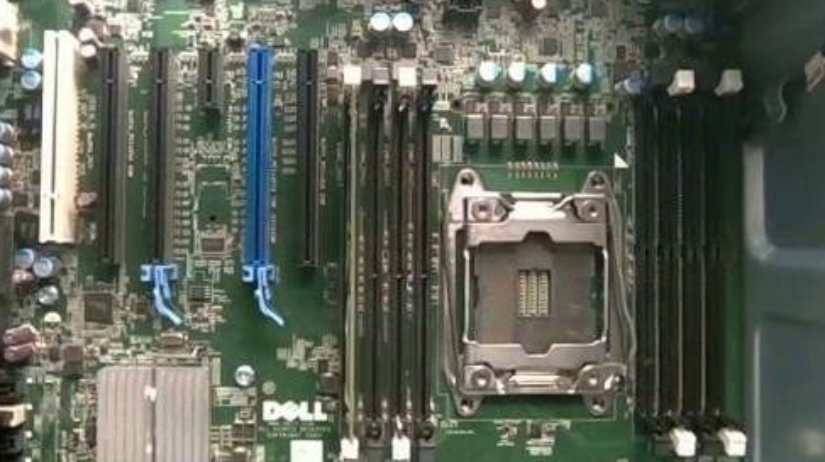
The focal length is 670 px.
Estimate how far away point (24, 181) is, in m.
0.28
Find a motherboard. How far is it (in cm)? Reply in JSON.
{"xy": [380, 207], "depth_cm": 28.1}
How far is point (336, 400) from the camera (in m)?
0.28
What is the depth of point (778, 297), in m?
0.26
